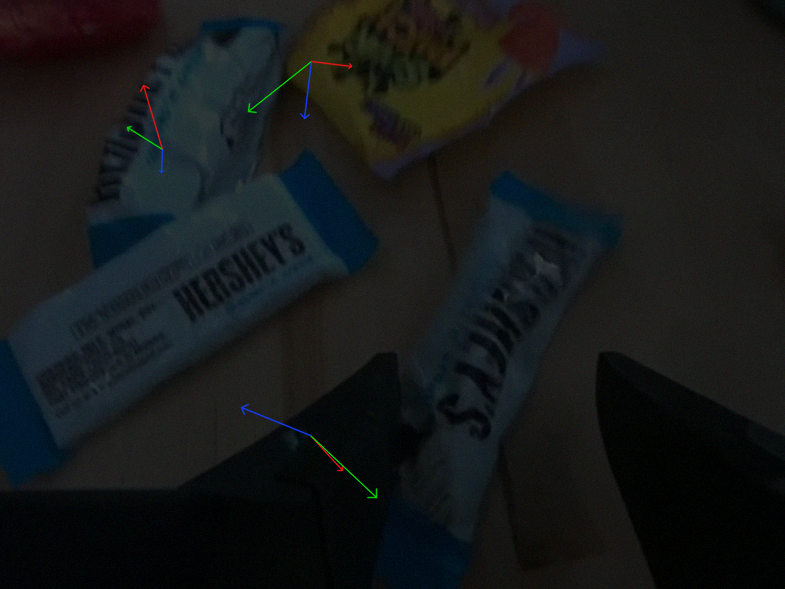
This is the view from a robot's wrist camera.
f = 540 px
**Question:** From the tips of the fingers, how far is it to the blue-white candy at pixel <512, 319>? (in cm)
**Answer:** 1.3 cm

